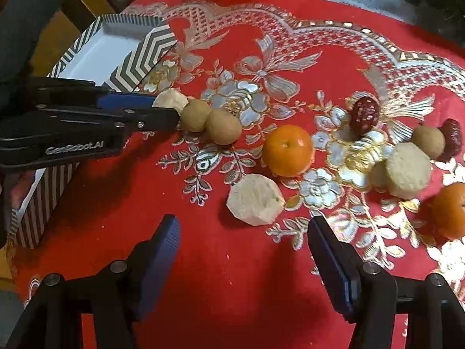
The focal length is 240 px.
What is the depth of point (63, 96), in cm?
14.4
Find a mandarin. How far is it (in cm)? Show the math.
Position in the image: (287, 151)
Endpoints: (288, 124), (288, 178)
Span in the image = 178 - 124 = 54 px
Real span ≈ 3.3 cm
Depth = focal length · real span / span in the image = 240 · 3.3 / 54 = 14.7 cm
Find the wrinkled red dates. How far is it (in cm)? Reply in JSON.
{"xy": [364, 113], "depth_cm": 14.3}
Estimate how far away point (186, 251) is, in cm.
15.6
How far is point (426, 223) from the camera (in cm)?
11.7
